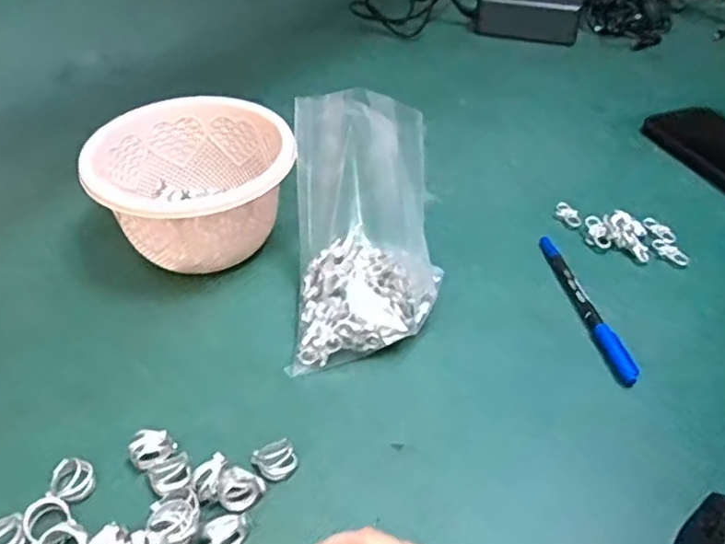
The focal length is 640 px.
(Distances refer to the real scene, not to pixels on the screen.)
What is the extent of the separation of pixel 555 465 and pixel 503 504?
0.135ft

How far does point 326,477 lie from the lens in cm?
36.8

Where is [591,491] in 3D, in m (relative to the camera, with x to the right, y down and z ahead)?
(0.125, 0.120, 0.356)

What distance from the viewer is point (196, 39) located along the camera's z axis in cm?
75.6

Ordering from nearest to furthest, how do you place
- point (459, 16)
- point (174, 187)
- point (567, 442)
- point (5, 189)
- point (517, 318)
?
point (567, 442), point (517, 318), point (174, 187), point (5, 189), point (459, 16)

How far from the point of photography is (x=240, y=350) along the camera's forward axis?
0.433 metres

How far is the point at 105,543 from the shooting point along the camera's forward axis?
1.043 ft

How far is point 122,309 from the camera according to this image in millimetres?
460

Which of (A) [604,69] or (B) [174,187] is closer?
(B) [174,187]

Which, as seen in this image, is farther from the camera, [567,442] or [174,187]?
[174,187]

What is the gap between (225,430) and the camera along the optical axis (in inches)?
15.40

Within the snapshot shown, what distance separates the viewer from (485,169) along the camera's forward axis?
595 millimetres

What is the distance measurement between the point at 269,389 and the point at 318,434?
47 millimetres

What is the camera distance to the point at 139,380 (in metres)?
0.420

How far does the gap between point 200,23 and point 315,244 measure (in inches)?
19.08

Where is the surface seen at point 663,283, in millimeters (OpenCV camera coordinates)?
(227, 8, 484)

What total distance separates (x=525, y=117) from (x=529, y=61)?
0.140m

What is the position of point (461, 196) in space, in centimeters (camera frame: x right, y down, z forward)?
(8.5, -6.5, 55.0)

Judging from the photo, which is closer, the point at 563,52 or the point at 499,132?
the point at 499,132

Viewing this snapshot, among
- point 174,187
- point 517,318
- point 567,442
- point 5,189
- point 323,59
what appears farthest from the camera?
point 323,59

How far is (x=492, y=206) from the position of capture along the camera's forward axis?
0.547 meters

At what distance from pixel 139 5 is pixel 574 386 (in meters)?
0.781

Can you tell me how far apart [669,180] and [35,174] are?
580 millimetres
